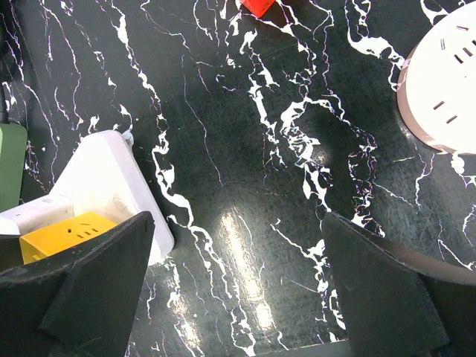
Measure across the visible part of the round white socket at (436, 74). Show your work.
True size ≈ 8.5 cm
Endpoints: (436, 24), (436, 149)
Size in the image = 149 - 24 = 125 px
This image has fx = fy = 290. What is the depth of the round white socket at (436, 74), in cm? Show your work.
Depth = focal length × true size / size in the image = 290 × 8.5 / 125 = 19.7 cm
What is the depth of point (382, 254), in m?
0.090
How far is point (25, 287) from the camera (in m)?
0.061
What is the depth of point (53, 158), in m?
0.342
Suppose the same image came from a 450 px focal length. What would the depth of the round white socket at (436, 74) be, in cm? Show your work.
Depth = focal length × true size / size in the image = 450 × 8.5 / 125 = 30.6 cm
